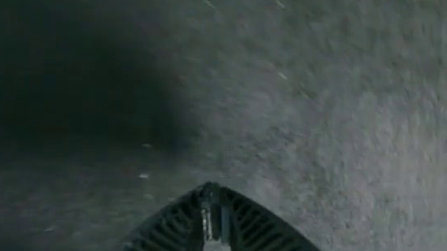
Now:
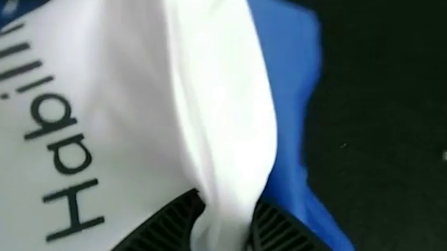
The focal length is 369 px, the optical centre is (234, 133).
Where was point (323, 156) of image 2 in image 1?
out of view
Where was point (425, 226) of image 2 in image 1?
out of view
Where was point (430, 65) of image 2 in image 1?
out of view
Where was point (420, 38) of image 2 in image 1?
out of view
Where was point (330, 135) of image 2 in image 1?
out of view
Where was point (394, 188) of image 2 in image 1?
out of view
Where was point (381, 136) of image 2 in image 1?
out of view
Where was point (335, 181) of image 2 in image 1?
out of view
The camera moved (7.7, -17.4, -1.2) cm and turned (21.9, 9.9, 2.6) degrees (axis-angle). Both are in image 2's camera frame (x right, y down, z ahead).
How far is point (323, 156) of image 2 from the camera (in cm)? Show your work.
In image 1: out of view, so can't triangulate
Estimated depth ~ 20.9 cm
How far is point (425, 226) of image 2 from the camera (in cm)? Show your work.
In image 1: out of view, so can't triangulate
Estimated depth ~ 21.7 cm
